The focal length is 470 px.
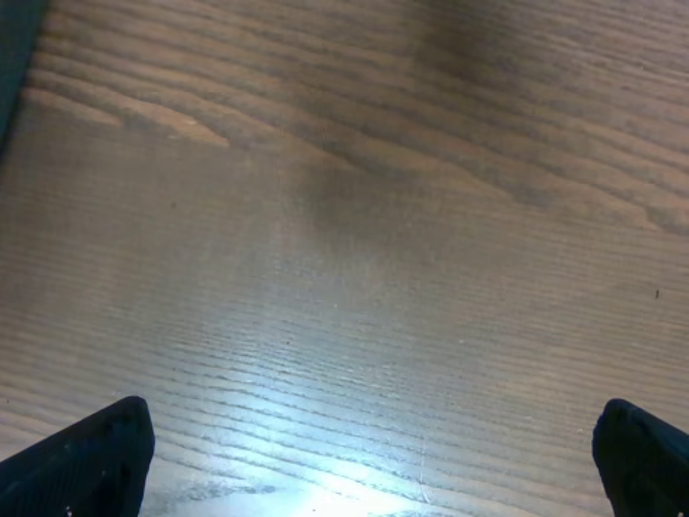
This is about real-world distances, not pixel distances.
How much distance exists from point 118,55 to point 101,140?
48mm

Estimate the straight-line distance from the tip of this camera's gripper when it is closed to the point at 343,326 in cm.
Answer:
16.7

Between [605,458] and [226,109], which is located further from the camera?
[226,109]

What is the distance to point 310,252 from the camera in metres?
0.26

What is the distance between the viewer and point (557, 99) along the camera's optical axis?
261 mm

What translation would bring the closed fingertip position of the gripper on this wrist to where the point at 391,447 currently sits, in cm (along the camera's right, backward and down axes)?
(2.2, -16.6, 7.3)

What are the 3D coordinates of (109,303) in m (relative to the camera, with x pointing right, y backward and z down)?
(-0.129, -0.265, 0.025)

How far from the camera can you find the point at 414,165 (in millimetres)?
262

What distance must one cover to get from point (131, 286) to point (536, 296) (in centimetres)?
22.8

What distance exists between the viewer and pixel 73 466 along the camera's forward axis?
0.08 m

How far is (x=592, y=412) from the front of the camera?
0.26 m

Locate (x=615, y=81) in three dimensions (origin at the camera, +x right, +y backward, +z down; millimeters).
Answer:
(157, -261, -103)

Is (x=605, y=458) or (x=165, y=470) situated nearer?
(x=605, y=458)

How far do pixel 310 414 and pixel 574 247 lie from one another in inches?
7.00

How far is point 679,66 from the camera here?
26.0 cm

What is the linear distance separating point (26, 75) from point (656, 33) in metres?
0.36

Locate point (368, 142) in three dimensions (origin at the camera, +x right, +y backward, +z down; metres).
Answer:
(0.014, -0.263, -0.065)

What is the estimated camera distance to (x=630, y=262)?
0.26m

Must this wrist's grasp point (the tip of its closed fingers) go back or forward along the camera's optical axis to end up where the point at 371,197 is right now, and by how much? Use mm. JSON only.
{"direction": "forward", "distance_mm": 168}

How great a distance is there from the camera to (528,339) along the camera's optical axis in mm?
260

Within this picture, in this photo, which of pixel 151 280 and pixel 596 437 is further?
pixel 151 280

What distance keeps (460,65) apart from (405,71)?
32 millimetres

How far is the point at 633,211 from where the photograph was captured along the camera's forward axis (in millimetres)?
260

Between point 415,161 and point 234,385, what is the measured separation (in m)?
0.16

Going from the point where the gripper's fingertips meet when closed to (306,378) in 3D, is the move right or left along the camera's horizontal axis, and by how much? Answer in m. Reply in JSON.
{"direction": "left", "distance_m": 0.025}
